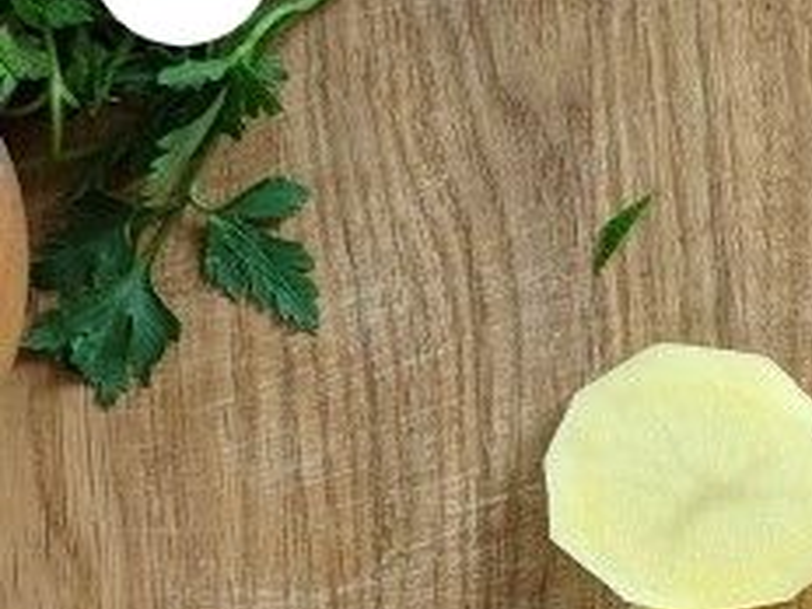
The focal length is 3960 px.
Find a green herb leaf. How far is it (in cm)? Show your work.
Location: (110, 330)
Opposite edges: (33, 351), (166, 306)
Apparent size = √((166 − 33)² + (351 − 306)²) = 140 px
Actual size ≈ 2.3 cm
Depth = focal length × actual size ÷ apparent size = 3960 × 2.3 ÷ 140 = 65.1 cm
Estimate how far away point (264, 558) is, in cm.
67.2
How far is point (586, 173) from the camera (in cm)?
67.1
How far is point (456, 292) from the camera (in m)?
0.671
